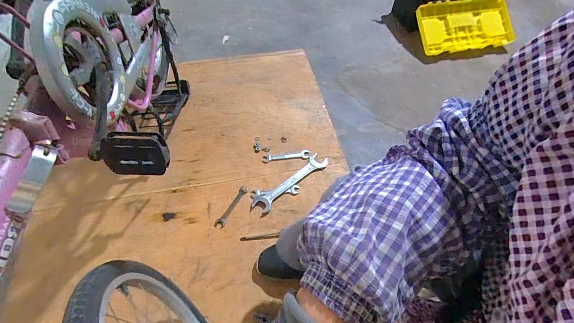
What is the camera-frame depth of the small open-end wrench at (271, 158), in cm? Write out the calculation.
Opposite edges: (262, 160), (309, 153)
Actual span across the line of sight: about 16.2 cm
Span in the image = sqrt((309 - 262)^2 + (160 - 153)^2) = 48 px
Focal length: about 270 px
Depth = focal length * actual span / span in the image = 270 * 16.2 / 48 = 91.1 cm
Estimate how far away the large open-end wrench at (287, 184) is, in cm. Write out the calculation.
Opposite edges: (250, 211), (310, 154)
Actual span across the line of sight: about 26.2 cm
Span in the image = sqrt((310 - 250)^2 + (211 - 154)^2) = 83 px
Depth = focal length * actual span / span in the image = 270 * 26.2 / 83 = 85.2 cm
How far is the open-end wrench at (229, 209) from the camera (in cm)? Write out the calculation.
Opposite edges: (244, 186), (216, 227)
Actual span across the line of sight: about 15.0 cm
Span in the image = sqrt((244 - 216)^2 + (227 - 186)^2) = 50 px
Depth = focal length * actual span / span in the image = 270 * 15.0 / 50 = 81.0 cm
